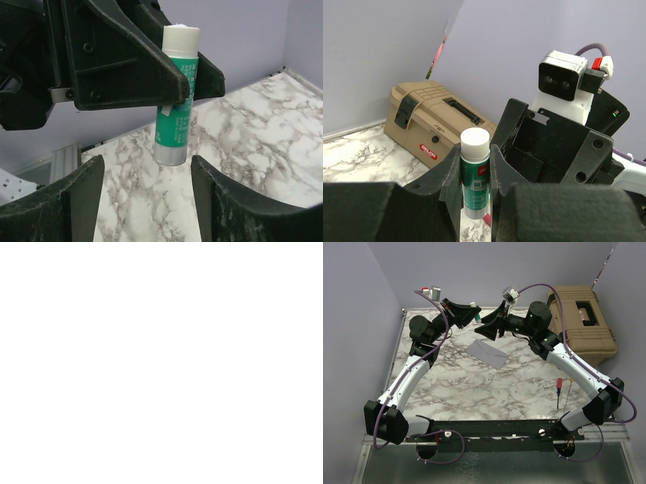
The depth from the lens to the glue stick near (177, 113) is 121 millimeters.
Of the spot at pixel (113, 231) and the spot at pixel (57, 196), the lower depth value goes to the spot at pixel (57, 196).
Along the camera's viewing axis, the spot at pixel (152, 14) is 147 millimeters out.
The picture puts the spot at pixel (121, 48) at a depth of 133 millimeters.
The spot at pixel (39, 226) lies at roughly 66 millimeters from the camera.
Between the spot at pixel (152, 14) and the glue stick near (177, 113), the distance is 68 millimeters.
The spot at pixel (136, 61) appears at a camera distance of 125 millimeters.
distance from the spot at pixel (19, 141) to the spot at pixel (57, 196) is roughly 772 millimeters
